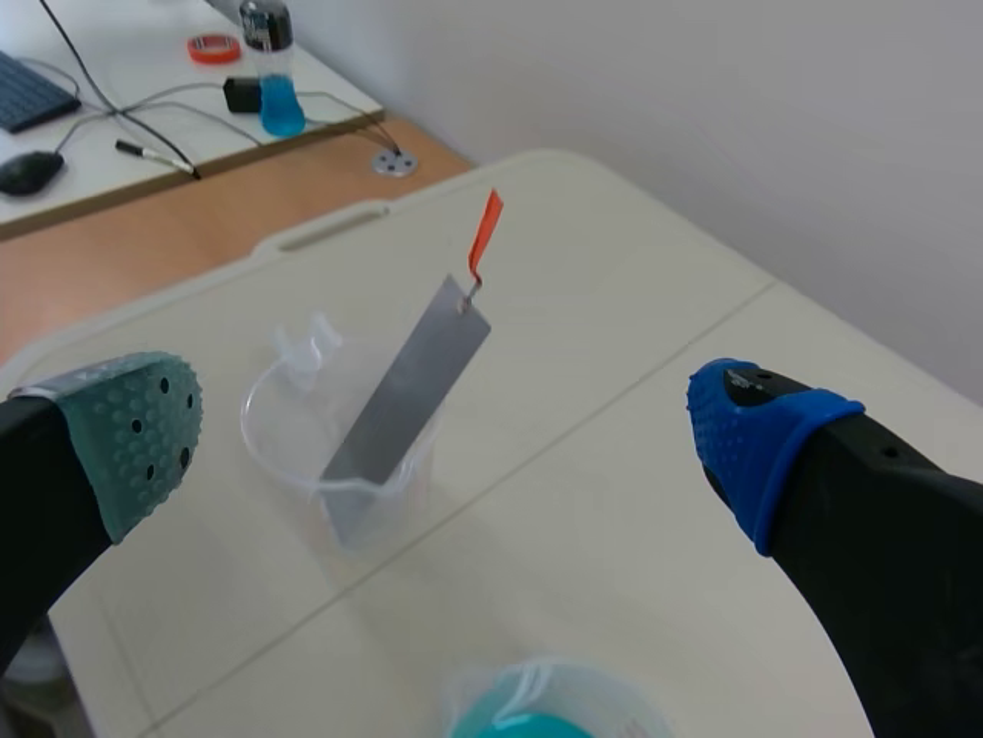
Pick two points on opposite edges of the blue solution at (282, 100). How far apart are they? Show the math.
Real span ≈ 8.9 cm
Opposite edges: (282, 76), (282, 136)
Apparent span = 136 − 76 = 60 px
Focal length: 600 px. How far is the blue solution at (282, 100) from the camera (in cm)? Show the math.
Depth = focal length × real span ÷ apparent span = 600 × 8.9 ÷ 60 = 89.0 cm
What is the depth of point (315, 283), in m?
0.459
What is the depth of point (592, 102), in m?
0.751
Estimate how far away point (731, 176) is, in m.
0.658
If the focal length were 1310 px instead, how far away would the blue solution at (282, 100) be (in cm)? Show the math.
Depth = focal length × real span ÷ apparent span = 1310 × 8.9 ÷ 60 = 194.3 cm
